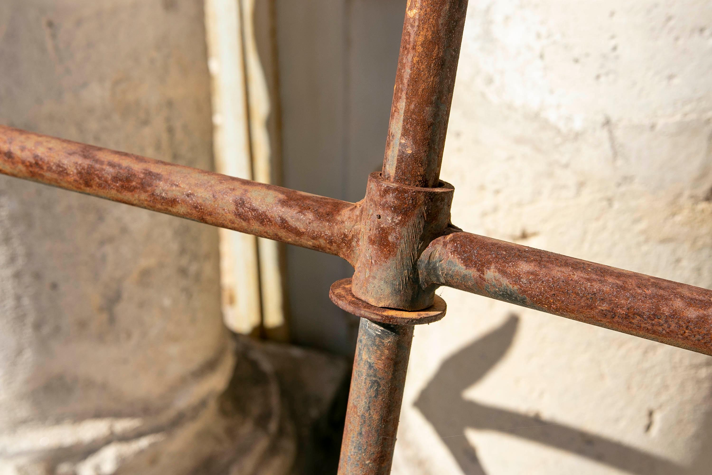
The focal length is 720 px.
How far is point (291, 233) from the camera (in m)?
0.329
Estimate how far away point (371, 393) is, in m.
0.335
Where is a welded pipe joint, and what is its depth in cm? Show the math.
Pixel: (398, 241)
Endpoints: (382, 305), (411, 186)
Apparent size = sqrt((411 - 382)^2 + (305 - 186)^2) = 122 px
True size: about 5.2 cm
Depth = focal length * true size / apparent size = 720 * 5.2 / 122 = 30.7 cm
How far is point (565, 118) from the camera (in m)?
0.406
